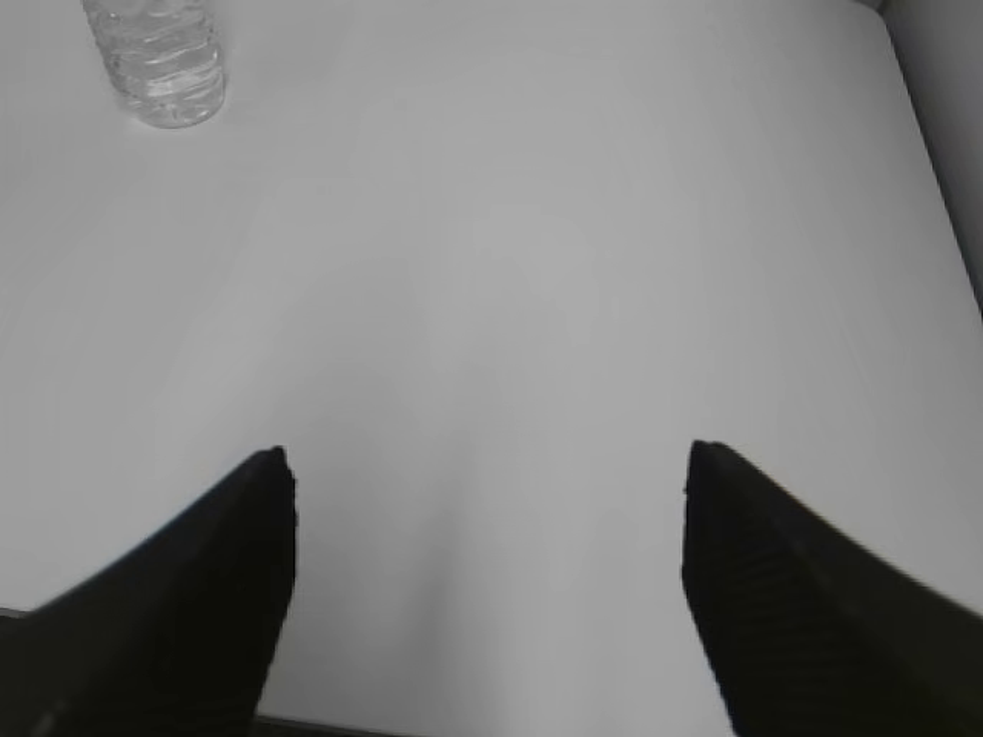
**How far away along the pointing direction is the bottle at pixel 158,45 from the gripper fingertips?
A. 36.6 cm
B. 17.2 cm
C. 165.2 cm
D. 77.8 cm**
A

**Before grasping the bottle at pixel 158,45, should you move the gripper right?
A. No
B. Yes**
A

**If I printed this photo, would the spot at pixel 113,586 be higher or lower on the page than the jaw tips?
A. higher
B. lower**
B

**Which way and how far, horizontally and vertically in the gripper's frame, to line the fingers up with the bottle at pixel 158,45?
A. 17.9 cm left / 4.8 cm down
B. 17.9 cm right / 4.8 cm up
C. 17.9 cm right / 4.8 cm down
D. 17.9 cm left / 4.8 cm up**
D

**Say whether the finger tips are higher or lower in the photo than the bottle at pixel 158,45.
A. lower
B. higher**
A

